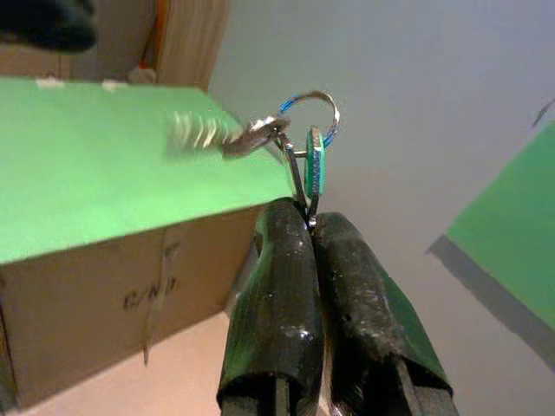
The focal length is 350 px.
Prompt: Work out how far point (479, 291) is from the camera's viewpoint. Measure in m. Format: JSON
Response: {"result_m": 0.515}

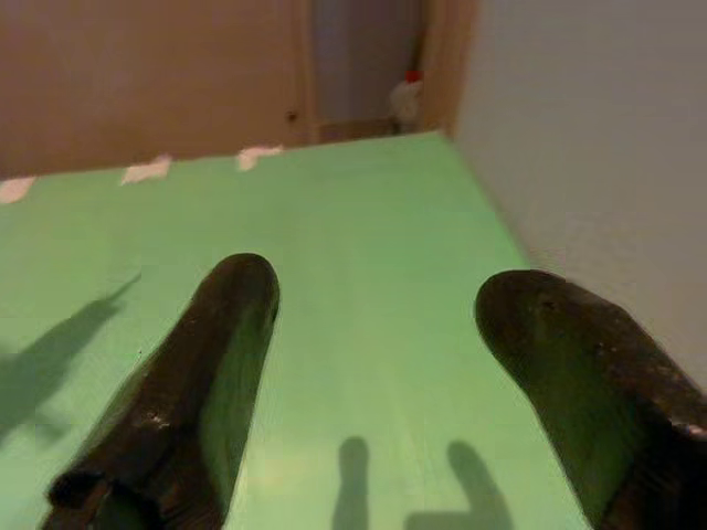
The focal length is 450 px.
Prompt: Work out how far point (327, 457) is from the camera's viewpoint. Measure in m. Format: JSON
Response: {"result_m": 0.264}

